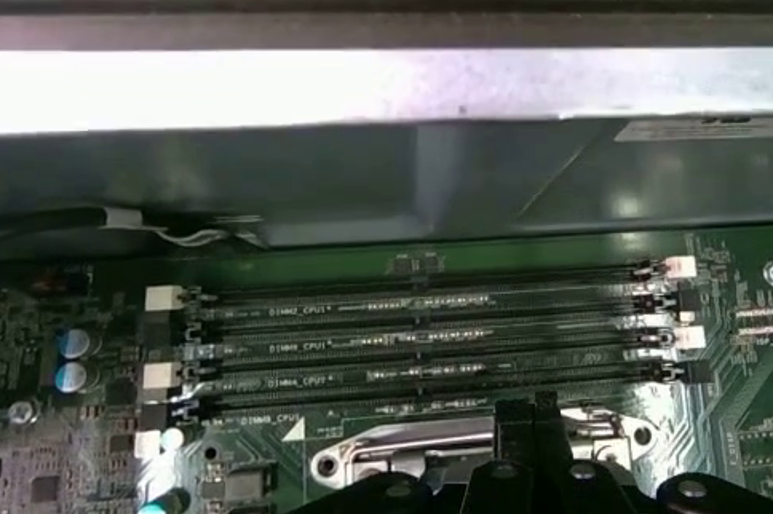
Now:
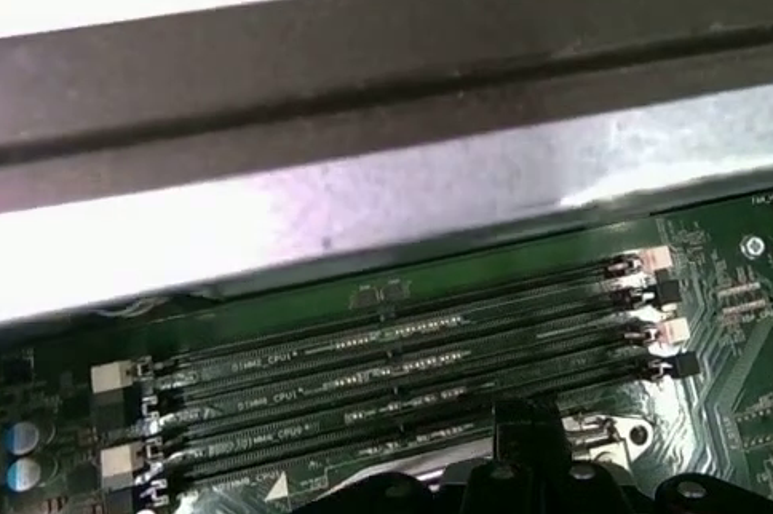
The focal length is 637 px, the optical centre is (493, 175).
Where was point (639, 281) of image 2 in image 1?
[662, 288]
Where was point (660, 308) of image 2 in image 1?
[679, 315]
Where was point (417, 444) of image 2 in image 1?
[431, 411]
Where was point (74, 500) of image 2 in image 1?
[109, 411]
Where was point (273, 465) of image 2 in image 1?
[295, 408]
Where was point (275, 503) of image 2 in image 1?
[291, 445]
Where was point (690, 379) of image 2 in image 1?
[699, 388]
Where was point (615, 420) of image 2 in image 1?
[622, 417]
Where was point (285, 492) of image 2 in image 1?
[301, 436]
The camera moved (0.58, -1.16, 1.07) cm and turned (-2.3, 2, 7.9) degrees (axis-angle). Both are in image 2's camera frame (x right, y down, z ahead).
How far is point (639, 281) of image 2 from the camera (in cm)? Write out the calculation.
Same point in image 1: (662, 288)
Lens distortion: small
With the camera's turn undone = (662, 288) rotated by (2.3, -2, -7.9) degrees = (650, 239)
Shift in y = 239 − 281 = -42 px
Pixels from centre = 239 − 175 = 64 px
Depth = (focal length × move down − pixels from centre × move ahead) ÷ shift = (637 × (-1.16) − 64 × 1.07) ÷ (-42) = (-738.92 − 68.48) ÷ (-42) = -807.4 ÷ (-42) = 19.2 cm
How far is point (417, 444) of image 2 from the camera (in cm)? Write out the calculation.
Same point in image 1: (431, 411)
Lens distortion: small
With the camera's turn undone = (431, 411) rotated by (2.3, -2, -7.9) degrees = (441, 391)
Shift in y = 391 − 444 = -53 px
Pixels from centre = 391 − 175 = 216 px
Depth = (focal length × move down − pixels from centre × move ahead) ÷ shift = (637 × (-1.16) − 216 × 1.07) ÷ (-53) = (-738.92 − 231.12) ÷ (-53) = -970.04 ÷ (-53) = 18.3 cm
